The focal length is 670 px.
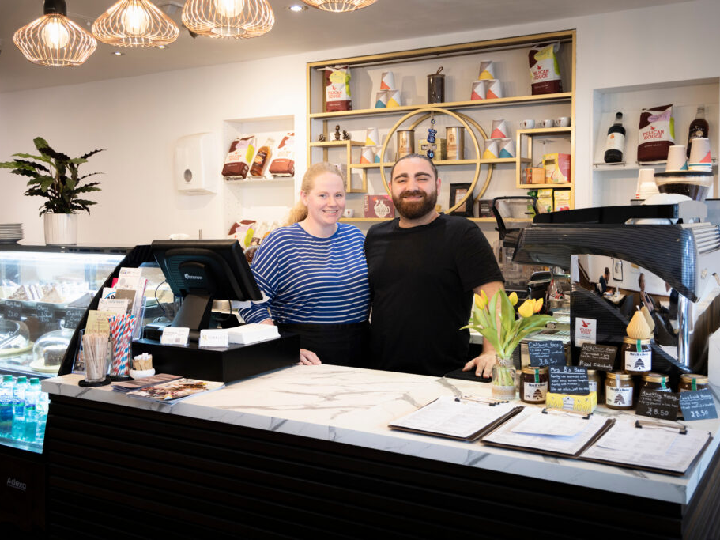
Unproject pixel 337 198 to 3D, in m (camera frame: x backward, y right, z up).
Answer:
(-2.71, -0.09, 0.29)

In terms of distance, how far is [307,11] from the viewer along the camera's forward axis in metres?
4.53

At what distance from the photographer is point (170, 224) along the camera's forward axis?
6556mm

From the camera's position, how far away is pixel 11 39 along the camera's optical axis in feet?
17.2

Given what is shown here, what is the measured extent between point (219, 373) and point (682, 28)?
3.89 meters

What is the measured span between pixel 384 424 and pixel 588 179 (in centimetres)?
353

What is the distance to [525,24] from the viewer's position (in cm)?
485

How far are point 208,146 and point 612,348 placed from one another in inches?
196

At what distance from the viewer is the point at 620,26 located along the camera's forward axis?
4.52 meters

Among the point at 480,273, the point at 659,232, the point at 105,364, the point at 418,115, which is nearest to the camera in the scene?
the point at 659,232

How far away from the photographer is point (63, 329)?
9.29 feet

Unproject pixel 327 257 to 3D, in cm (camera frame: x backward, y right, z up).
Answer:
(-277, -14, 5)

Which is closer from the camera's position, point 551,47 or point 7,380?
point 7,380

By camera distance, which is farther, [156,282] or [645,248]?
[156,282]

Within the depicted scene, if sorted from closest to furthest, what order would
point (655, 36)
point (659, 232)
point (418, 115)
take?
point (659, 232), point (655, 36), point (418, 115)

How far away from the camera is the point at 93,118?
275 inches

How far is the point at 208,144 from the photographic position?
6.13 m

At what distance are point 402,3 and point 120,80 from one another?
11.9ft

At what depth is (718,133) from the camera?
440cm

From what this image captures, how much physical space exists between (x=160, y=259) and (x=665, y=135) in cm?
355

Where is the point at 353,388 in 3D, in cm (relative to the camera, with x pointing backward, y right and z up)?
(-204, -2, -36)

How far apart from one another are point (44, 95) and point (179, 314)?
606cm

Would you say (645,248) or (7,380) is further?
(7,380)
